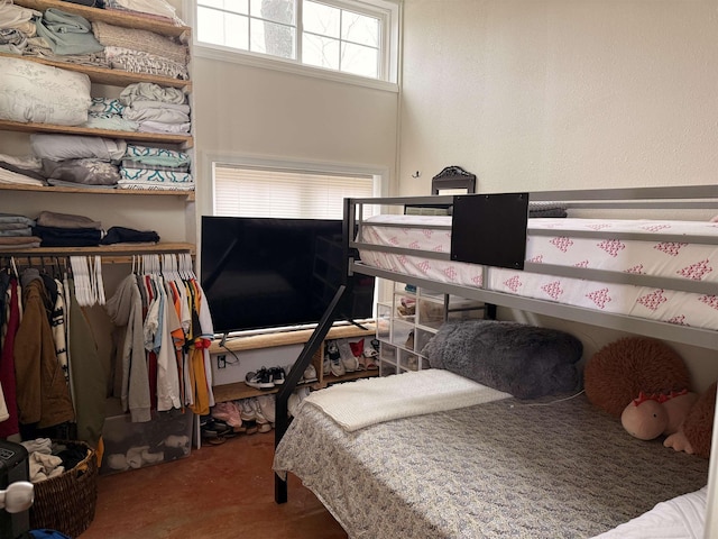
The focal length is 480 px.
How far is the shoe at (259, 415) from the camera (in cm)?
337.7
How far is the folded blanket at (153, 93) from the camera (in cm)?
279.5
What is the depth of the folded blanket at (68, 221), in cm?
264.3
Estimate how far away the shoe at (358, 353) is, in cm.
382.0
